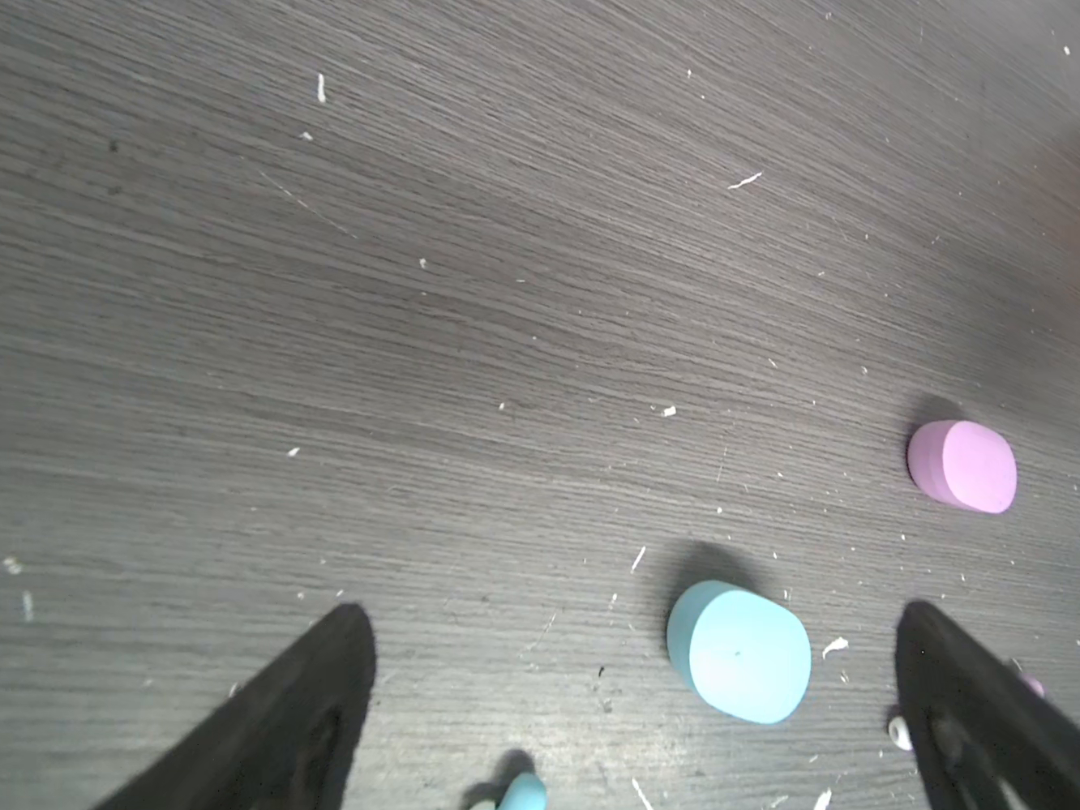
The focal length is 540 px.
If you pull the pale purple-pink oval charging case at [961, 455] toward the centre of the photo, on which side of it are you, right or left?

left

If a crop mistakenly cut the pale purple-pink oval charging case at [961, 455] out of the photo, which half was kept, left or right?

left

